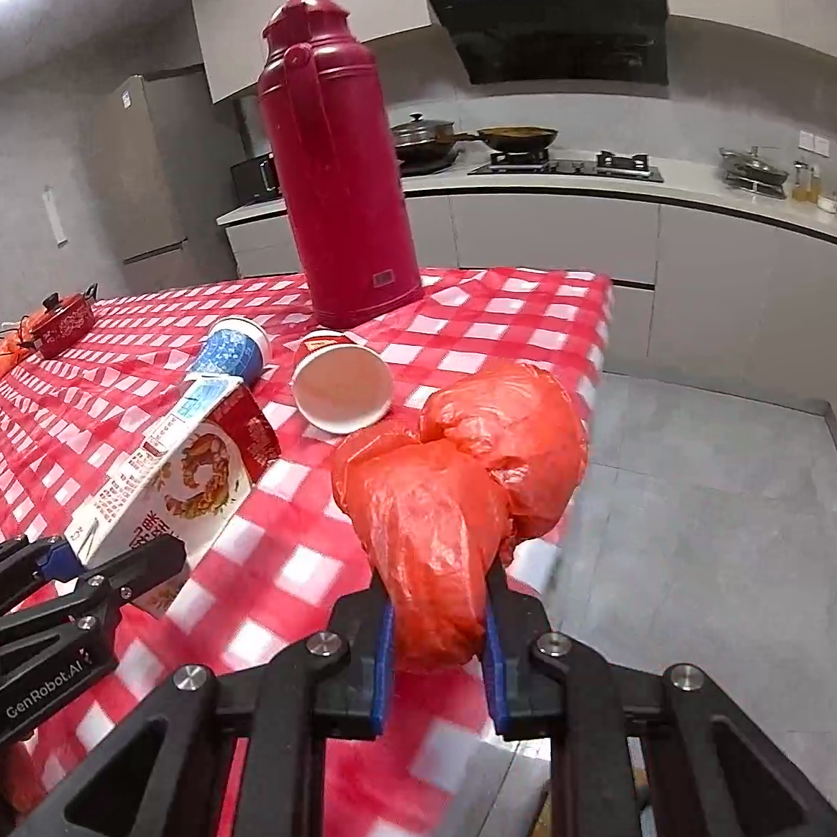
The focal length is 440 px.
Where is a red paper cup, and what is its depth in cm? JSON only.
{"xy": [343, 386], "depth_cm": 31.0}
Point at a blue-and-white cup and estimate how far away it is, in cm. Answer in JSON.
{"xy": [235, 346], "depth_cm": 36.9}
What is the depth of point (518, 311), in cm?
43.3
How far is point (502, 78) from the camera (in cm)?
143.6
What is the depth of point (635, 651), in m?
0.94
